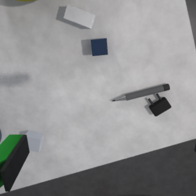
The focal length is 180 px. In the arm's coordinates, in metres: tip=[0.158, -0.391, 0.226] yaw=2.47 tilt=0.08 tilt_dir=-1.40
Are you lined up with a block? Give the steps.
Block: pixel (99, 47)
Spot straight below the gripper: (108, 68)
Error right in the picture ~ -0.017 m
Error up in the picture ~ 0.044 m
Picture right, in the arm's axes = (cos(yaw), sin(yaw)) = (cos(2.47), sin(2.47)) = (-0.783, 0.622)
Picture up, in the arm's axes = (-sin(yaw), cos(yaw)) = (-0.622, -0.783)
Move = error right * picture right + error up * picture up = -0.017 * (-0.783, 0.622) + 0.044 * (-0.622, -0.783) = (-0.014, -0.045) m
Goal = tip + move = (0.158, -0.391) + (-0.014, -0.045) = (0.144, -0.436) m
Length of the move = sqrt((-0.014)**2 + (-0.045)**2) = 0.047 m
Lined up (within 0.02 m)? 0.047 >= 0.02, so no
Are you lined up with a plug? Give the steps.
Plug: pixel (159, 105)
Spot straight below the gripper: (108, 68)
Error right in the picture ~ 0.106 m
Error up in the picture ~ -0.075 m
Picture right, in the arm's axes = (cos(yaw), sin(yaw)) = (cos(2.47), sin(2.47)) = (-0.783, 0.622)
Picture up, in the arm's axes = (-sin(yaw), cos(yaw)) = (-0.622, -0.783)
Move = error right * picture right + error up * picture up = 0.106 * (-0.783, 0.622) + (-0.075) * (-0.622, -0.783) = (-0.036, 0.125) m
Goal = tip + move = (0.158, -0.391) + (-0.036, 0.125) = (0.122, -0.266) m
Length of the move = sqrt((-0.036)**2 + 0.125**2) = 0.130 m
Lined up (within 0.02 m)? 0.130 >= 0.02, so no
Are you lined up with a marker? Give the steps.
Marker: pixel (144, 93)
Spot straight below the gripper: (108, 68)
Error right in the picture ~ 0.073 m
Error up in the picture ~ -0.049 m
Picture right, in the arm's axes = (cos(yaw), sin(yaw)) = (cos(2.47), sin(2.47)) = (-0.783, 0.622)
Picture up, in the arm's axes = (-sin(yaw), cos(yaw)) = (-0.622, -0.783)
Move = error right * picture right + error up * picture up = 0.073 * (-0.783, 0.622) + (-0.049) * (-0.622, -0.783) = (-0.027, 0.084) m
Goal = tip + move = (0.158, -0.391) + (-0.027, 0.084) = (0.131, -0.307) m
Length of the move = sqrt((-0.027)**2 + 0.084**2) = 0.088 m
Lined up (within 0.02 m)? 0.088 >= 0.02, so no
